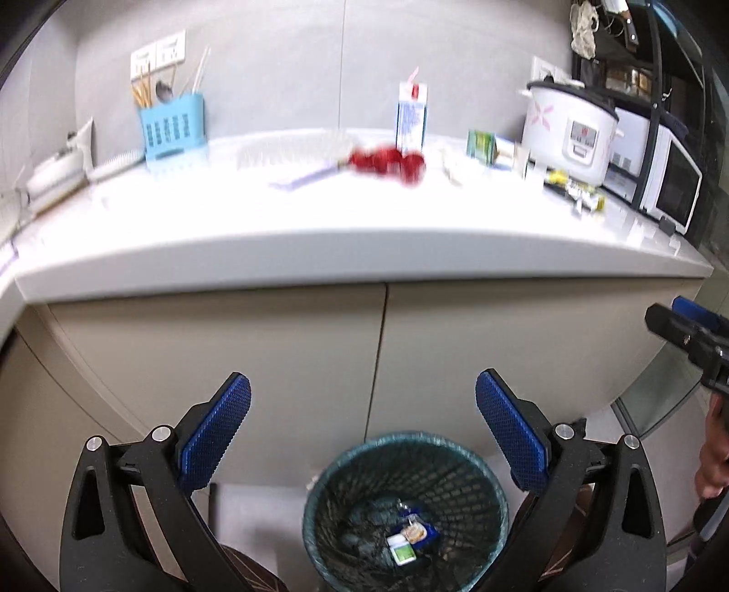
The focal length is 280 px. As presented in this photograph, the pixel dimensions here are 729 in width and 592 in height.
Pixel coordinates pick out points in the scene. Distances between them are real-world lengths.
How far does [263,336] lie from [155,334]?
114 mm

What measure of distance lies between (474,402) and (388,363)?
0.19 meters

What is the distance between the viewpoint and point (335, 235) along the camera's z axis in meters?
0.16

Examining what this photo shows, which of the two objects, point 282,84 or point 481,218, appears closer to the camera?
point 481,218

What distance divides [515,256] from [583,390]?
1.887ft

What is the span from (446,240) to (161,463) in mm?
185

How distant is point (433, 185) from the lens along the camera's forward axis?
0.24m

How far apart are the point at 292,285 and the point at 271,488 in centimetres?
70.9

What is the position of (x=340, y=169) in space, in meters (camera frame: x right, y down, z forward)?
(-0.022, -0.131, 0.261)

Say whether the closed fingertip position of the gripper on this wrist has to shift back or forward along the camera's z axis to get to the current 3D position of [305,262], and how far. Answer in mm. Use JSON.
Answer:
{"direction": "forward", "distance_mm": 43}

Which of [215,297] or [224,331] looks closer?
[215,297]

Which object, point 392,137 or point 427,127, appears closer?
point 392,137

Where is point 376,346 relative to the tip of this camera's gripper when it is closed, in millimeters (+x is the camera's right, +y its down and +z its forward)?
(14, 11, 134)

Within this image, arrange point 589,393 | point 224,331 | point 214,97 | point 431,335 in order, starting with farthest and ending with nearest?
point 589,393 → point 214,97 → point 431,335 → point 224,331

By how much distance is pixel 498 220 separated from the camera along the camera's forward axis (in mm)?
190

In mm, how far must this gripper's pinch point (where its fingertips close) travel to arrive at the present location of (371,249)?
79

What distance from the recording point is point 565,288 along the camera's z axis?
0.806ft

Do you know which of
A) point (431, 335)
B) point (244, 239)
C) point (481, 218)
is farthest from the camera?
point (431, 335)

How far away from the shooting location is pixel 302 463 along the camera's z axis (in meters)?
0.47

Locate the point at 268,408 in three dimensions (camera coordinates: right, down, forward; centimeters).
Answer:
(-11.6, 13.6, 31.8)

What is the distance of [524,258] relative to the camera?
0.634 ft

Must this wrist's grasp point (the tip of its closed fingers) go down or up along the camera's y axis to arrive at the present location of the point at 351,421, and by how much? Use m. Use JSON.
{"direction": "down", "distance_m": 0.137}

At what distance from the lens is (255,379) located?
275 mm

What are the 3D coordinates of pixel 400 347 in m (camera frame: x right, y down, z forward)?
(0.038, 0.048, 0.270)

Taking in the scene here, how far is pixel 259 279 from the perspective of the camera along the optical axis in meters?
0.18

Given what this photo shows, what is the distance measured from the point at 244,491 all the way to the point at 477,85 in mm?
1262

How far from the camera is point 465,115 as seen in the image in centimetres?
57.7
